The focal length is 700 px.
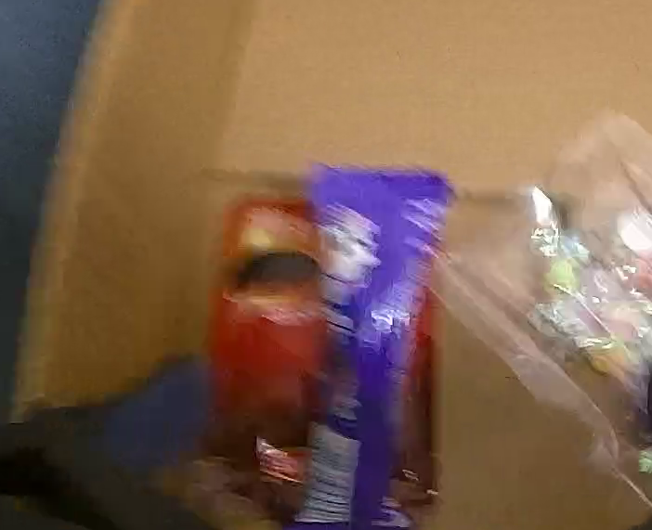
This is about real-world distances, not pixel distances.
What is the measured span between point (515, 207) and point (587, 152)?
1.57 inches

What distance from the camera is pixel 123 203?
0.18 m

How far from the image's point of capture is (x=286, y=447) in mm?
217

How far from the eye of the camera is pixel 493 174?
0.848ft

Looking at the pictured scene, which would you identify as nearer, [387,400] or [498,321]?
[387,400]

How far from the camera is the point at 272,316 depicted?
23.4 centimetres

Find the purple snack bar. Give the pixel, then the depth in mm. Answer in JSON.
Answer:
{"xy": [372, 318], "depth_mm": 194}

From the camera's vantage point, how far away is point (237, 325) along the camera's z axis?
236 millimetres

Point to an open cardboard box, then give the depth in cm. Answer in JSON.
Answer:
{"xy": [140, 58], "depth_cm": 18.4}

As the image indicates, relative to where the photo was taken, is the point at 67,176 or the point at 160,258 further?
the point at 160,258

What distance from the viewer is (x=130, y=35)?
0.17m

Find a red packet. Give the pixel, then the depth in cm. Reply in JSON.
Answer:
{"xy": [261, 318], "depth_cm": 23.4}

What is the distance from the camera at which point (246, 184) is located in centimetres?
26.0

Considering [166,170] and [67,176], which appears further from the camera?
[166,170]

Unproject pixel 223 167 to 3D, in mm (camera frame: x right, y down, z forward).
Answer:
(-40, -37, 262)

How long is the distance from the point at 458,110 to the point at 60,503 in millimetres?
227

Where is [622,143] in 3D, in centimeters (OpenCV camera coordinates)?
(11.8, -4.8, 25.6)

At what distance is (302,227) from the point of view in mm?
247

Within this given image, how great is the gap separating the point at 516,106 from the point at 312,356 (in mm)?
133

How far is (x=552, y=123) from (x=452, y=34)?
2.32 inches
